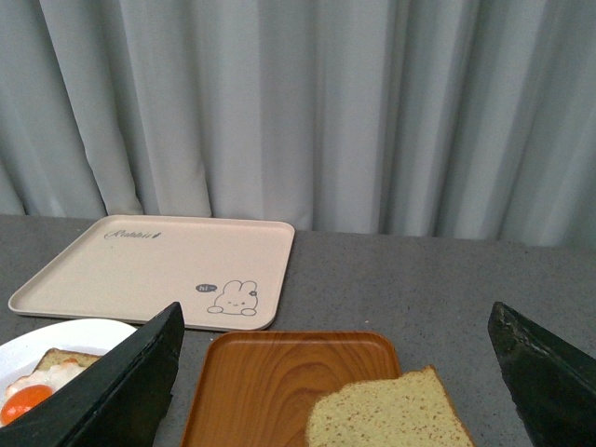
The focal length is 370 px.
Compute the depth of point (422, 99) in camera coordinates. Use cm. Just the number.
=> 58.0
Compute the depth of point (209, 295) in camera coordinates. Use cm. Just the number.
=> 53.6
Compute the depth of point (372, 25) in camera coordinates. Use cm. Just the number.
=> 51.5
Compute the depth of point (101, 410) in camera coordinates. Use cm. Just the number.
=> 6.7
Compute the depth of point (223, 310) in camera coordinates. Use cm. Just the number.
=> 51.1
Compute the depth of point (467, 31) in camera coordinates. Use cm. Just the number.
=> 52.3
